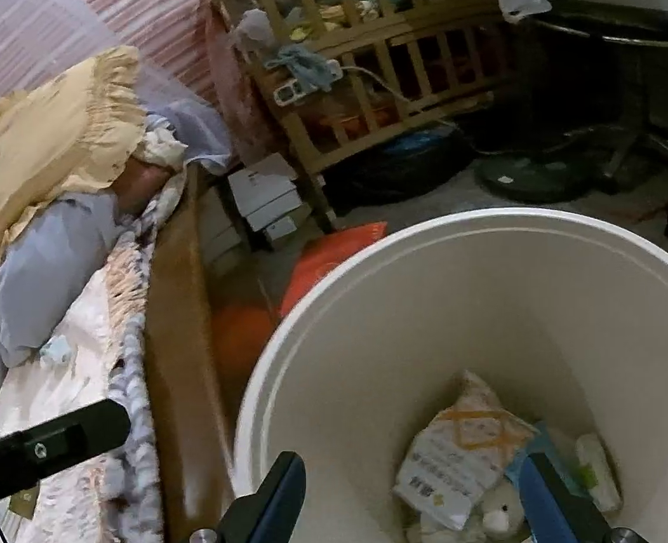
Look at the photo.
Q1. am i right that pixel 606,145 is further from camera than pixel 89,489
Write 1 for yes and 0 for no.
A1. 1

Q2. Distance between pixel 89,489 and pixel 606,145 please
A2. approx. 1320 millimeters

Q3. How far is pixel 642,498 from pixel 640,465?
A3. approx. 27 millimeters

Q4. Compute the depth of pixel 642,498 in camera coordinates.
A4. approx. 187 millimeters

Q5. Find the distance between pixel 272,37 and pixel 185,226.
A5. approx. 600 millimeters

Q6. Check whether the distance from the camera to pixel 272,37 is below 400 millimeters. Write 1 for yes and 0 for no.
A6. 0

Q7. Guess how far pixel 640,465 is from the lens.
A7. approx. 203 millimeters

